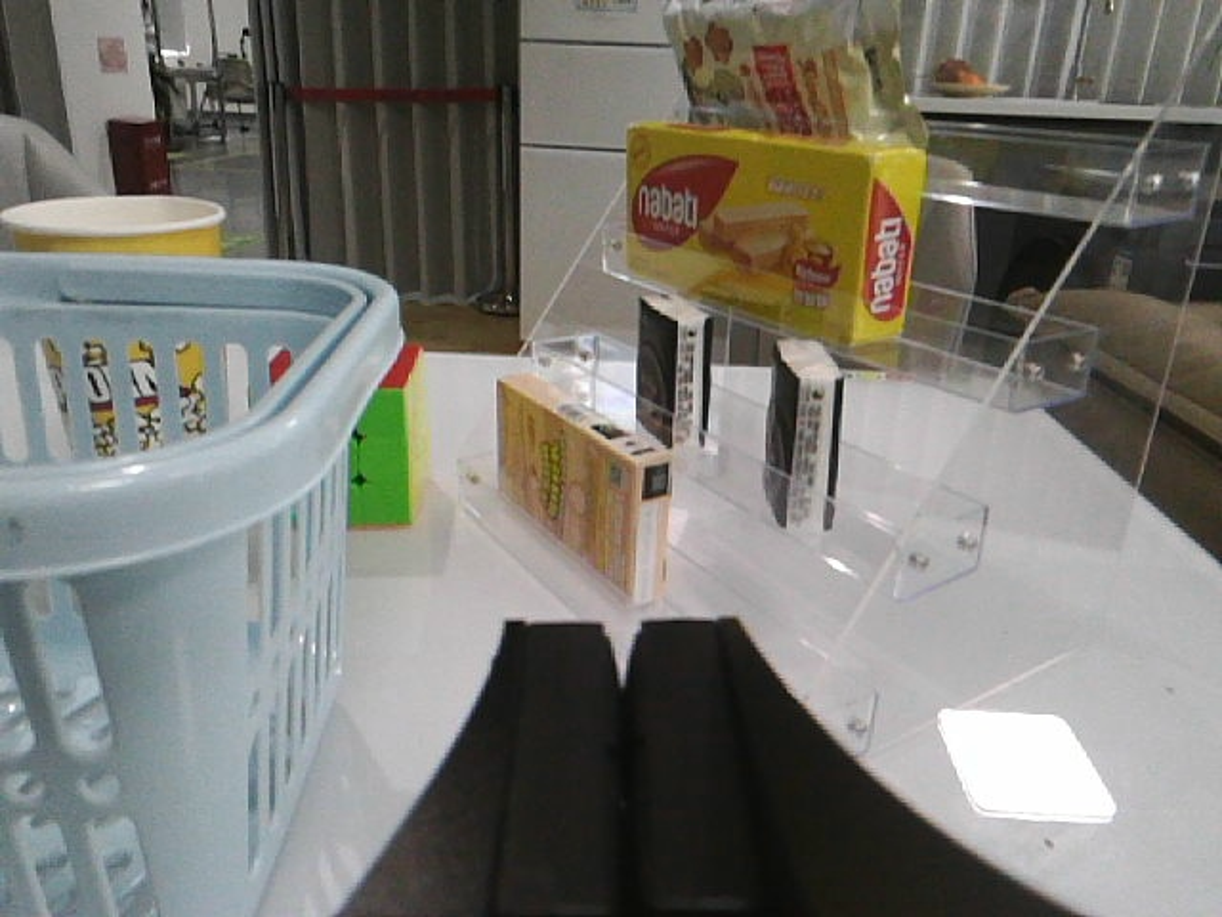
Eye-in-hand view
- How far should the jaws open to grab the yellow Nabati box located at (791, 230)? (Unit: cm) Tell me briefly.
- 9.2cm, roughly.
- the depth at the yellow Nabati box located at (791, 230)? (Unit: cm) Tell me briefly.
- 47.4cm.
